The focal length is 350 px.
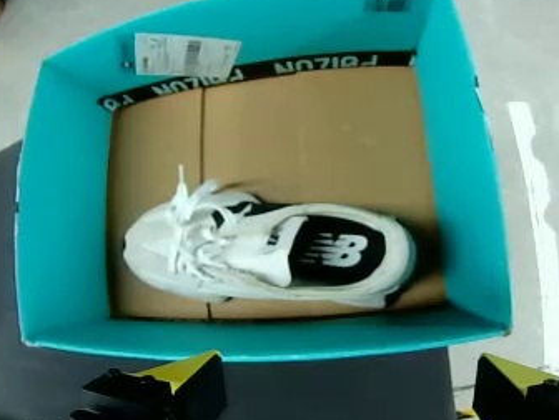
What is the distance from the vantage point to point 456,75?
0.23 meters

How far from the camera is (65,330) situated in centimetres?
29.7

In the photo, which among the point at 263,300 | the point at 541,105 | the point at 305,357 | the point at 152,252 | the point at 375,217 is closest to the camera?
the point at 305,357

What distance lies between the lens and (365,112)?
0.37 metres

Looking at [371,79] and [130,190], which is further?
[130,190]

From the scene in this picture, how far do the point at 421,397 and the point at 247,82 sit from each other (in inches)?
16.12

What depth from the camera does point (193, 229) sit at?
303 millimetres

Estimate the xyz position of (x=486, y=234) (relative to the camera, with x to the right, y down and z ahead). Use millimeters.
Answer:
(139, 15, 210)

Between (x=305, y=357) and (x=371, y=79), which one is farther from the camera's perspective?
(x=371, y=79)

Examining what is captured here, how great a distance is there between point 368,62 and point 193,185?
0.24m

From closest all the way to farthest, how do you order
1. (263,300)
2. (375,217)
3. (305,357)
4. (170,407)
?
(170,407), (305,357), (375,217), (263,300)

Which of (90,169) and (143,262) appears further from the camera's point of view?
(90,169)

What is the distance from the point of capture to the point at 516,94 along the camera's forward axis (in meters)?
1.08

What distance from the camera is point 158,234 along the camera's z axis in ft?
1.06

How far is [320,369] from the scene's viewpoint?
1.120 ft

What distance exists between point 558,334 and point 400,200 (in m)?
1.12

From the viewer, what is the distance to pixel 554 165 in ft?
3.32

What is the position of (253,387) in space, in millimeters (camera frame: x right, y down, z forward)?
(-35, 192, 353)

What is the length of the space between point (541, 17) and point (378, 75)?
1.47 metres

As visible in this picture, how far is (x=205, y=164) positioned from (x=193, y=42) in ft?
0.46

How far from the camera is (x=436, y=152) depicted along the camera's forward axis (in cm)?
31.8

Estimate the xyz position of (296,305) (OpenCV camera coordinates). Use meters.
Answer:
(0.016, 0.097, 0.351)

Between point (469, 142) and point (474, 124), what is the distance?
1.8cm
